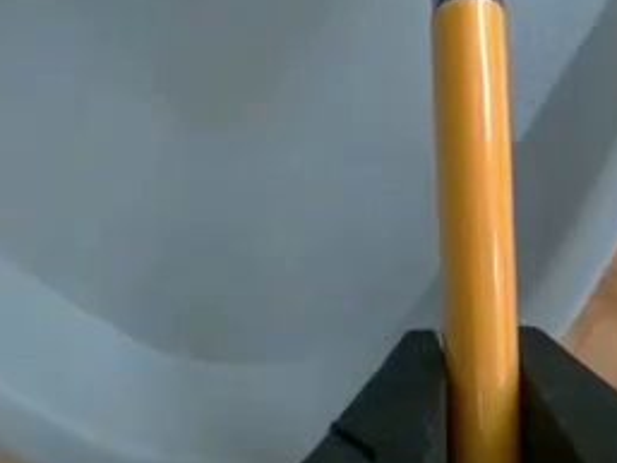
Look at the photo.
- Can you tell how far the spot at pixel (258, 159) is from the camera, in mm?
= 154
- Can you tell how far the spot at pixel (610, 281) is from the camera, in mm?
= 151
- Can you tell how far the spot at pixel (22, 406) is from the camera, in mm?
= 146
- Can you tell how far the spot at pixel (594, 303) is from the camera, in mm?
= 151
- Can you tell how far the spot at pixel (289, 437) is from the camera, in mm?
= 142
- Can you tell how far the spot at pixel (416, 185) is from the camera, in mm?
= 152
